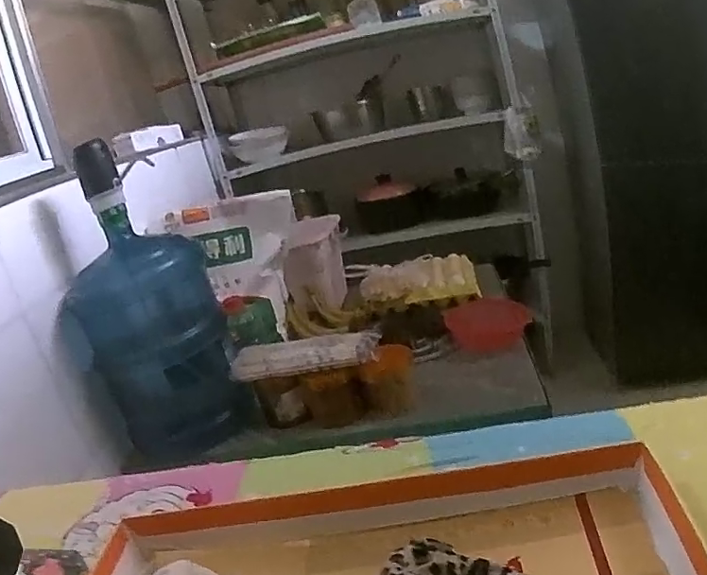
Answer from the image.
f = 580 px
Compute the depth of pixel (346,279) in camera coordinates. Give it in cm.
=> 154.3
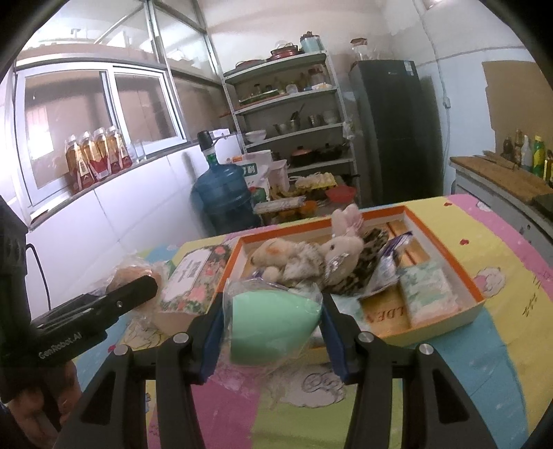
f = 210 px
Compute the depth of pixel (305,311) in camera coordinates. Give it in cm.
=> 9.4
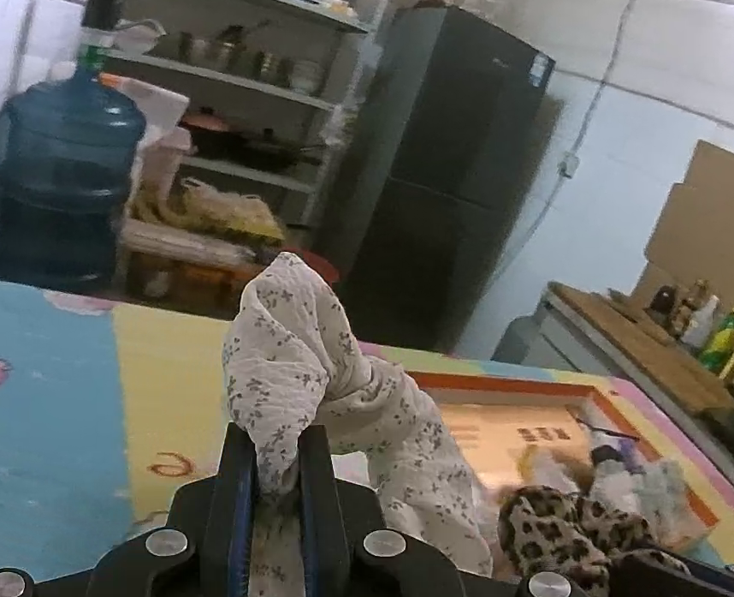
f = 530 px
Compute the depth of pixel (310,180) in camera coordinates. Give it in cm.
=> 208.1
